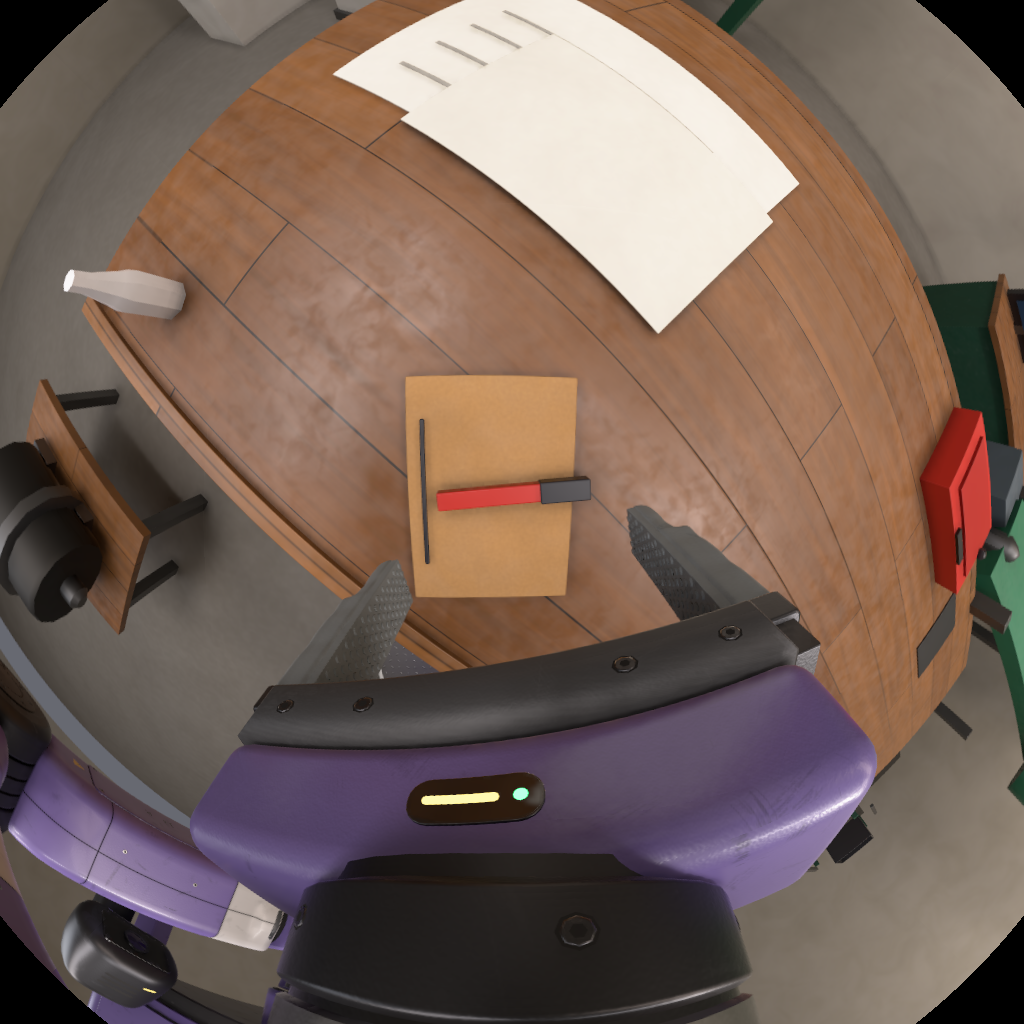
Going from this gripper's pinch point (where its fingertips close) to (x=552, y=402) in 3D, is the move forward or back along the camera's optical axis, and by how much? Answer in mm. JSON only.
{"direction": "forward", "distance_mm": 258}

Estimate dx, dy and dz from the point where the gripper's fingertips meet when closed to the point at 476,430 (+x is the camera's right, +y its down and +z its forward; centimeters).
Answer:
(-4.2, -11.6, 26.1)

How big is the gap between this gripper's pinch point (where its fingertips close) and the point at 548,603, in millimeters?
359

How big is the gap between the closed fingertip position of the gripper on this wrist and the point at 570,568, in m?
0.341

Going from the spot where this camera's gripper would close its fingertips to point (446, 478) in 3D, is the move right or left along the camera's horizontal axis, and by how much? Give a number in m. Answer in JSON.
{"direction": "left", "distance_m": 0.079}

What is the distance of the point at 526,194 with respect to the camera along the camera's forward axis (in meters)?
0.361

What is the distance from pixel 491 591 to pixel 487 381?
263 mm

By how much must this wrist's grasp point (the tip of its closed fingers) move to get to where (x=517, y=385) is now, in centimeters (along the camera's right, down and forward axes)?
(0.5, -16.6, 24.9)

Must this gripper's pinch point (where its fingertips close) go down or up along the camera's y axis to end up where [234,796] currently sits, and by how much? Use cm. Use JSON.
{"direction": "down", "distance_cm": 2.7}

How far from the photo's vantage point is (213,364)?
1.298ft

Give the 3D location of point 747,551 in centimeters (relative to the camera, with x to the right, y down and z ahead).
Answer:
(36.3, 6.1, 53.0)

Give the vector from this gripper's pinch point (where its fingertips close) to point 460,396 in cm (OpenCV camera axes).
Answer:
(-6.0, -15.3, 24.8)

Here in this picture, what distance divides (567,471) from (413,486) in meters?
0.185

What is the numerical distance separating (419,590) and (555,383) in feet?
1.017

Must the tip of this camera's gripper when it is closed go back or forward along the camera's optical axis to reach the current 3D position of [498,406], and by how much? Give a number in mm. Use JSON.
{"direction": "forward", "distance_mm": 255}

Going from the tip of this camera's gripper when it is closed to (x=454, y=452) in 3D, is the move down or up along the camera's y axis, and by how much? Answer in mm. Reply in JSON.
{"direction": "up", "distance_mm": 91}

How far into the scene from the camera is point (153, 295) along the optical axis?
0.298m

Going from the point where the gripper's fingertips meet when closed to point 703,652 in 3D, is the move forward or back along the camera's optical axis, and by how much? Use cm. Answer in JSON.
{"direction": "back", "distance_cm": 12.5}

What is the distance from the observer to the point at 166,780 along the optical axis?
1.760m

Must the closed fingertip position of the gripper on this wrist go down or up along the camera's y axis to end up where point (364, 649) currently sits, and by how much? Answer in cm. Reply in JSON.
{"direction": "down", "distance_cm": 2.8}
